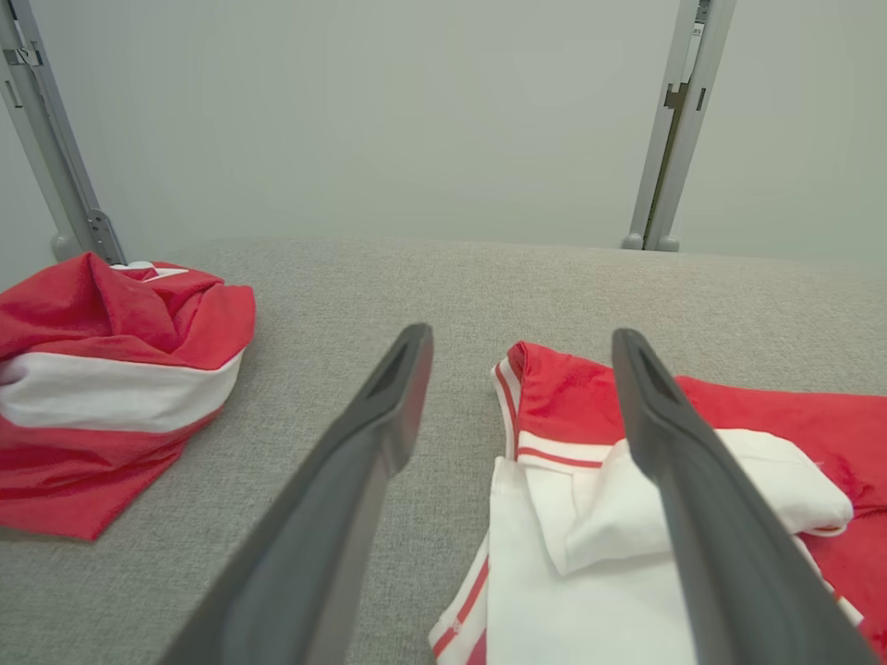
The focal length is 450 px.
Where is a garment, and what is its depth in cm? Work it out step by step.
Position in the image: (78, 372)
Opposite edges: (55, 533), (96, 256)
Size in pixels = sqrt((96 - 55)^2 + (533 - 256)^2) = 280 px
True size ≈ 12.3 cm
Depth = focal length * true size / size in pixels = 450 * 12.3 / 280 = 19.8 cm
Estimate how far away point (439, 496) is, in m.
0.215
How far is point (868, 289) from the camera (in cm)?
43.3
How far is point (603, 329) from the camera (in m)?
0.335
